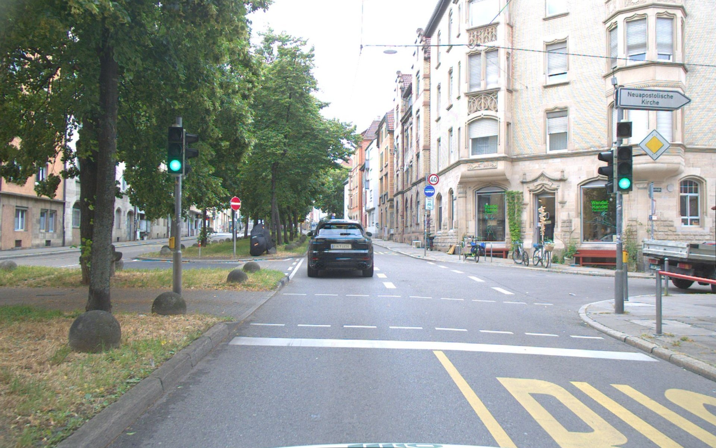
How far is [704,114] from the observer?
28.1m

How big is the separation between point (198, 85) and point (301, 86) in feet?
62.1

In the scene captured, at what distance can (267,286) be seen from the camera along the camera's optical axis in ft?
45.2

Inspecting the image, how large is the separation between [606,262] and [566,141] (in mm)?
6310

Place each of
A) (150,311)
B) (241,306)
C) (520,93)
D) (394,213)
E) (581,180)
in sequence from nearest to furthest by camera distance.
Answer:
(150,311)
(241,306)
(581,180)
(520,93)
(394,213)

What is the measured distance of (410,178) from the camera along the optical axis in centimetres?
5305

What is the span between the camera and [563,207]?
30035 millimetres

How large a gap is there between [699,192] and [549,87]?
8.50 m

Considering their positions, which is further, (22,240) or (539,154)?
(22,240)

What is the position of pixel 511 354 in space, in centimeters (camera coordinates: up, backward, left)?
(-158, -744, -183)

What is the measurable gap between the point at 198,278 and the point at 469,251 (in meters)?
16.7

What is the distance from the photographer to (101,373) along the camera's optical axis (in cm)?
510

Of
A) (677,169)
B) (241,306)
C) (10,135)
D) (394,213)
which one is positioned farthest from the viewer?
(394,213)

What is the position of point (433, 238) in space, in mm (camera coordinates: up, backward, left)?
(-1079, -38802, -4507)

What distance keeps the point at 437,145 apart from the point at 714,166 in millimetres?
16440

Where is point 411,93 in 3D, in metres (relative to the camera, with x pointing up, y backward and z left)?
(10.88, -54.36, -4.29)

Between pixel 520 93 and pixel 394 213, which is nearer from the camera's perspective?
pixel 520 93

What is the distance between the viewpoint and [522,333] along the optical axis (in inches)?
357

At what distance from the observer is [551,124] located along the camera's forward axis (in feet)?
101

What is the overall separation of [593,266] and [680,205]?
185 inches

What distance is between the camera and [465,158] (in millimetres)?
32473

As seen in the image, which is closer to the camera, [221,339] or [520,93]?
[221,339]

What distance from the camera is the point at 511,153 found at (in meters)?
31.7
